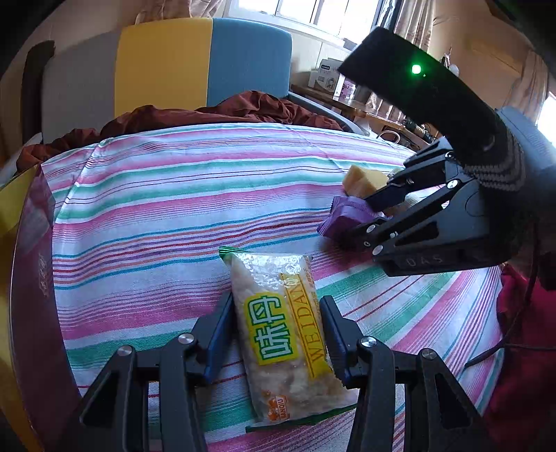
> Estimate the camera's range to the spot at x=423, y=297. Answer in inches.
Around 6.0 inches
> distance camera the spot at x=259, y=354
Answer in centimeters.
Around 8.7 centimeters
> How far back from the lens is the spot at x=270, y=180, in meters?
Around 0.224 meters
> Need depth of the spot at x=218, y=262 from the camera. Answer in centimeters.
Around 13.9 centimeters
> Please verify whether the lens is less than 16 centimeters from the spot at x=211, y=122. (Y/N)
N
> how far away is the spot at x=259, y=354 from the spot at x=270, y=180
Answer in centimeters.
Around 18.1 centimeters
